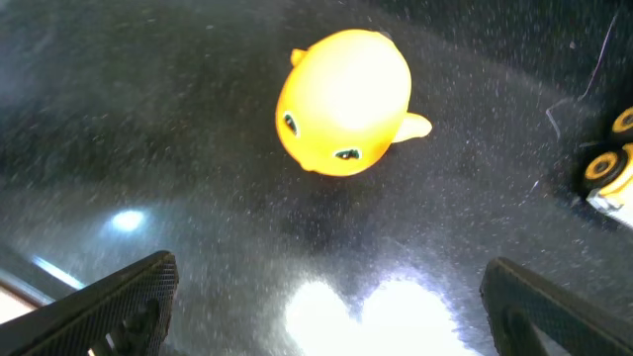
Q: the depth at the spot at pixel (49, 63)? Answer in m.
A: 0.278 meters, roughly.
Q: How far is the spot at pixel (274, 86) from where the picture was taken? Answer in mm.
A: Close to 269 millimeters.
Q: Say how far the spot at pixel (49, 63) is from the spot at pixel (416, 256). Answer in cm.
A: About 35.2 centimeters apart.
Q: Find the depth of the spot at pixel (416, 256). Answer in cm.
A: Somewhere near 25.1 centimeters.
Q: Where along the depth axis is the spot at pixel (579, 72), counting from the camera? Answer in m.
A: Close to 0.257 meters.
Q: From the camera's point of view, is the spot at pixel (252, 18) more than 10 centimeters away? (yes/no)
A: Yes
